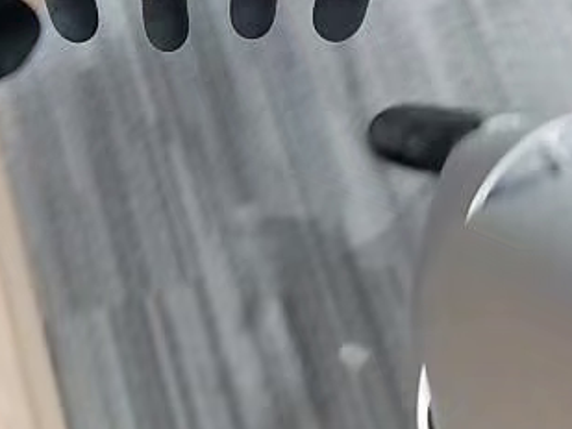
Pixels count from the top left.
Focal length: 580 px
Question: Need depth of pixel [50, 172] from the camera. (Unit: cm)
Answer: Depth: 67.3 centimeters.

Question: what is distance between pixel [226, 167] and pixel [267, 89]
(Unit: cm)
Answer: Just about 9.7 centimeters.

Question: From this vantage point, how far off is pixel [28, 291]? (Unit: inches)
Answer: About 25.8 inches.

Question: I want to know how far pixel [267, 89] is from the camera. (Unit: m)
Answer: I'd estimate 0.656 meters.

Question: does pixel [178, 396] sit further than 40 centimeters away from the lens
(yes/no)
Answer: yes

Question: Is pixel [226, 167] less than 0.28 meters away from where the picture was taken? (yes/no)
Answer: no

